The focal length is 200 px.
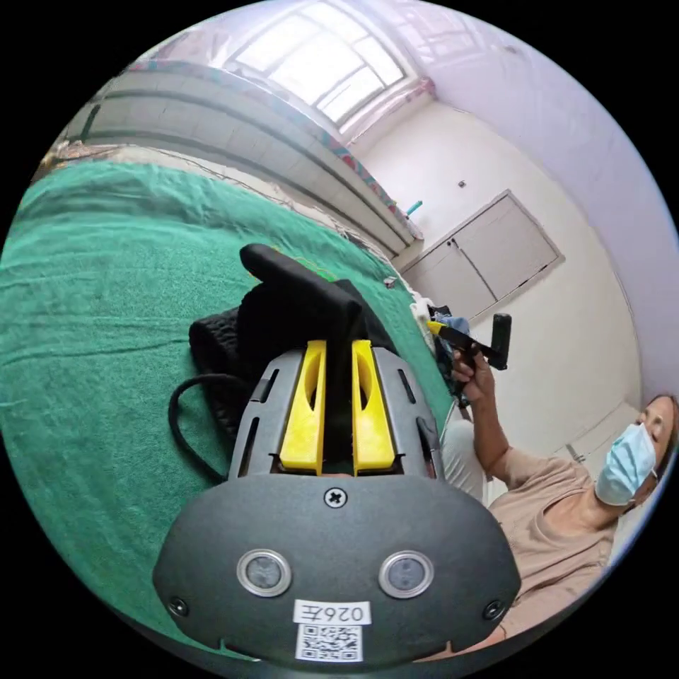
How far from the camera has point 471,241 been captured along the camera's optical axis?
2.17 metres

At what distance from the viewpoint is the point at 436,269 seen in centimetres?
252.5

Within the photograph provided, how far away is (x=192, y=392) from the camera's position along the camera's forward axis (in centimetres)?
16.1

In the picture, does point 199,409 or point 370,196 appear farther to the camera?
point 370,196

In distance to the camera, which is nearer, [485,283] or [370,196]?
[370,196]

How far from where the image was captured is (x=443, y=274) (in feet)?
8.14

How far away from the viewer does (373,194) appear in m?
1.57

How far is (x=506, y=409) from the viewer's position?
2150 mm

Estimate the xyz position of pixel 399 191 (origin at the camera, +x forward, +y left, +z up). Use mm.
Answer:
(2556, -935, 2485)

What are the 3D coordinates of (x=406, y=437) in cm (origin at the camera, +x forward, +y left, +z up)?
(6.9, -2.5, -3.5)

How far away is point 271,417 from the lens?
0.07 m

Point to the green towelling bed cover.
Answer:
(106, 297)

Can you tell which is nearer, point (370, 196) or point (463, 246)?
point (370, 196)

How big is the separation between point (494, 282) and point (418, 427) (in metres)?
2.96

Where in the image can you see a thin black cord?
[174, 416]

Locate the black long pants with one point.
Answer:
(283, 312)

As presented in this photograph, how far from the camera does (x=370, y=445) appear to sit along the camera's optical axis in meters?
0.07

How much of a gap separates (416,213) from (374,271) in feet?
8.38

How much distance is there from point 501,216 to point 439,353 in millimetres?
2664

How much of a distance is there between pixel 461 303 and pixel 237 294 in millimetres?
2826
